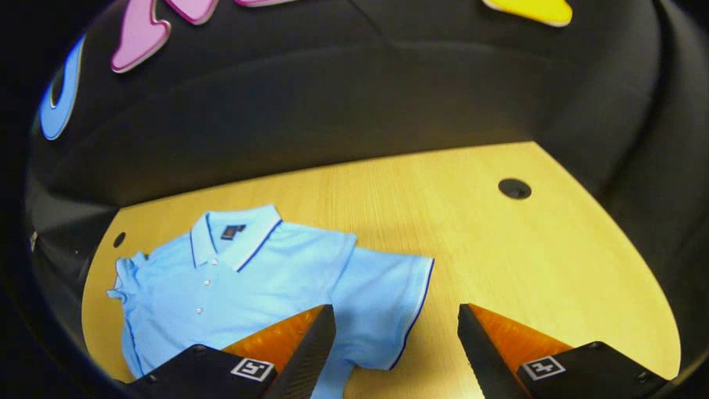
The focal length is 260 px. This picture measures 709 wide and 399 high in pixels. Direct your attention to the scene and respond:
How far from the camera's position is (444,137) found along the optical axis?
1.273ft

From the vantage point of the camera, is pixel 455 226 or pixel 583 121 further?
pixel 583 121

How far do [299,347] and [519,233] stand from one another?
0.266 m

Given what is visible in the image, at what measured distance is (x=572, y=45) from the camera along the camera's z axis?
0.209 metres

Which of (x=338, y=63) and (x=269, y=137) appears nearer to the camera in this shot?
(x=338, y=63)

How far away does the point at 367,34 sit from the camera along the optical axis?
241 millimetres

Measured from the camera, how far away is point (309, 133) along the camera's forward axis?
1.219 ft

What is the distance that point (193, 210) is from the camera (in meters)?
0.428

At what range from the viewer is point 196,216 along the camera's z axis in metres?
0.412

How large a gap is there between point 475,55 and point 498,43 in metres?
0.044

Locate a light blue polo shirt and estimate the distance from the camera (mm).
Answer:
(245, 278), 287 mm

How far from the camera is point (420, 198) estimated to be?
12.81 inches

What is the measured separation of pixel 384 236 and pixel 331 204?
10.1 centimetres

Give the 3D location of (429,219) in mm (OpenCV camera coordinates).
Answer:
(90, 28, 293)

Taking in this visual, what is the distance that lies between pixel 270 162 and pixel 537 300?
445 mm

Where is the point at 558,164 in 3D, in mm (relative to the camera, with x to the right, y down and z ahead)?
(355, -72, 330)

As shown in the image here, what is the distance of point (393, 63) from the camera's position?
277 millimetres

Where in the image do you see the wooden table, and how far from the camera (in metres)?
[518,254], 0.223 metres

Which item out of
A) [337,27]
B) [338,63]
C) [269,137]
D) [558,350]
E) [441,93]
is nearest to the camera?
[558,350]
